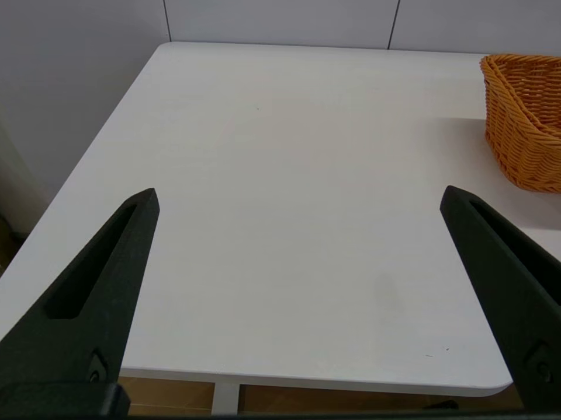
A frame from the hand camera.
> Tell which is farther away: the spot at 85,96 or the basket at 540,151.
the spot at 85,96
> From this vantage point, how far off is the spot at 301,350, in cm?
~27.7 cm
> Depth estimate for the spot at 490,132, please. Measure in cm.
~46.2 cm
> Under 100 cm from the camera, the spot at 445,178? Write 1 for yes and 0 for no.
1
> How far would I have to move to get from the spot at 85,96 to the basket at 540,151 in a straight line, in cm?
~77.6 cm
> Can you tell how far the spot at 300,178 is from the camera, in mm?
~414 mm
